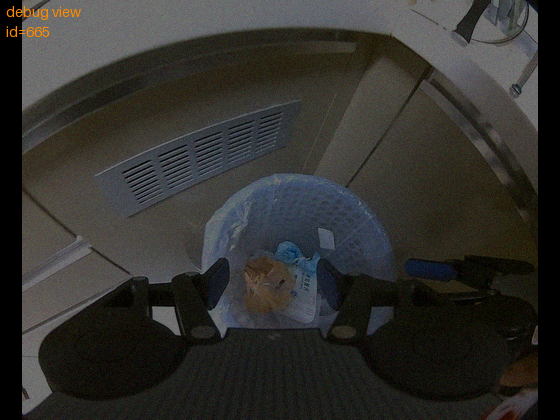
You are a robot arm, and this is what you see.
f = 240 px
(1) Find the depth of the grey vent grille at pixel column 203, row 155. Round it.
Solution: approximately 24 cm
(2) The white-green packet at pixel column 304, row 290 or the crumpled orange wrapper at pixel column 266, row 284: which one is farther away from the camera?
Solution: the white-green packet
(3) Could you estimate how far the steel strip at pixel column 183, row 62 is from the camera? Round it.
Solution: approximately 13 cm
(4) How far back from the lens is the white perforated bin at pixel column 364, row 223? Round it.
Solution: approximately 32 cm
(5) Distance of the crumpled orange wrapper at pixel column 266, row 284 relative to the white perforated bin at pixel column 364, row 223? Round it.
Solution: approximately 16 cm
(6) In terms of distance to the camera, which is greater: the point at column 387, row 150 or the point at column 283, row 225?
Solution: the point at column 283, row 225
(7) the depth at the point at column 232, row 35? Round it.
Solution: approximately 13 cm
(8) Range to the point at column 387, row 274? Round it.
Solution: approximately 28 cm
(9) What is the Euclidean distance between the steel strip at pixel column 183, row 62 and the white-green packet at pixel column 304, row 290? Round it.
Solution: approximately 35 cm
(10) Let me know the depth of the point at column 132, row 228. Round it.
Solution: approximately 26 cm
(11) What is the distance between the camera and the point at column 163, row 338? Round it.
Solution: approximately 5 cm
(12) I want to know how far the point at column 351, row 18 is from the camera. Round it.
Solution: approximately 15 cm
